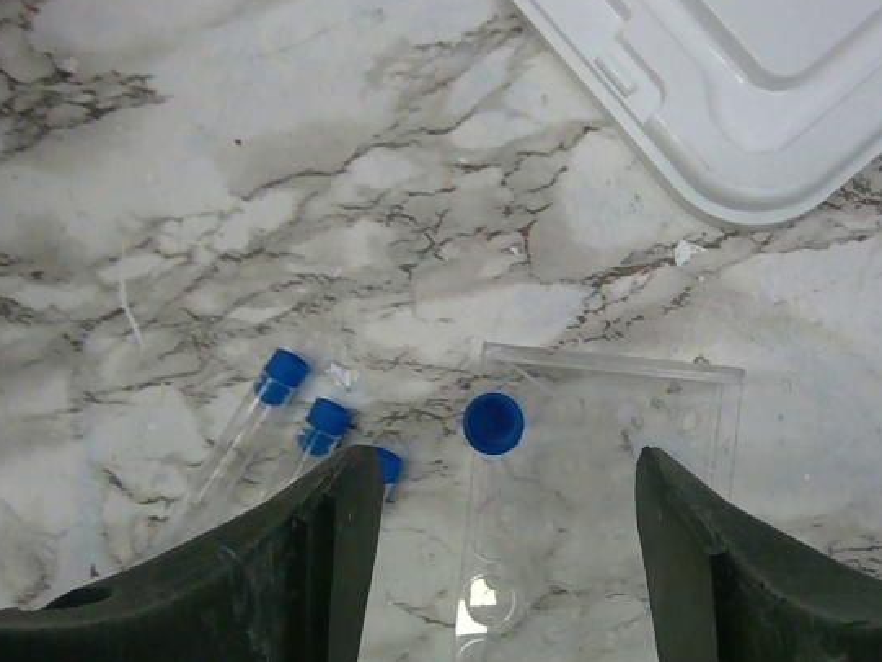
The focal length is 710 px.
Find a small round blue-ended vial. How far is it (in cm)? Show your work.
Location: (284, 370)
Edges: (263, 400), (296, 355)
Span in the image = sqrt((296 - 263)^2 + (400 - 355)^2) = 56 px
True span: about 1.8 cm
Depth = focal length * true span / span in the image = 710 * 1.8 / 56 = 22.8 cm
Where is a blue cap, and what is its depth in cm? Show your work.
Location: (494, 423)
Edges: (462, 423), (524, 423)
Span in the image = 524 - 462 = 62 px
True span: about 1.3 cm
Depth = focal length * true span / span in the image = 710 * 1.3 / 62 = 14.9 cm
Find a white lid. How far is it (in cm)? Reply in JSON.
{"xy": [763, 77], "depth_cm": 21.5}
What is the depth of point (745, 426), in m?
0.232
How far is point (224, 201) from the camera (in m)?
0.244
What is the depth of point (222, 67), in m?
0.244
